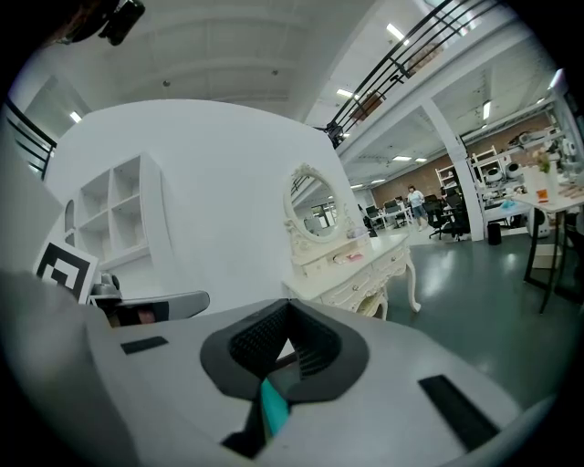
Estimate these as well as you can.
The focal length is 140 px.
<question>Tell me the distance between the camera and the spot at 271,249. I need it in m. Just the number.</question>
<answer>1.05</answer>
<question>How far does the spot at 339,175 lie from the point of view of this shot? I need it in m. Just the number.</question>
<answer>1.36</answer>
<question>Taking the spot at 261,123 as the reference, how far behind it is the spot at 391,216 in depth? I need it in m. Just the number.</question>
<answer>4.13</answer>
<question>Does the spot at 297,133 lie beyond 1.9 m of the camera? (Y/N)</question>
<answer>N</answer>
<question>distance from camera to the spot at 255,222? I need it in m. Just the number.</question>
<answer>1.03</answer>
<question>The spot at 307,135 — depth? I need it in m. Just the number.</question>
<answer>1.31</answer>
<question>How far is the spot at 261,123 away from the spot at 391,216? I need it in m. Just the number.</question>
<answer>6.30</answer>
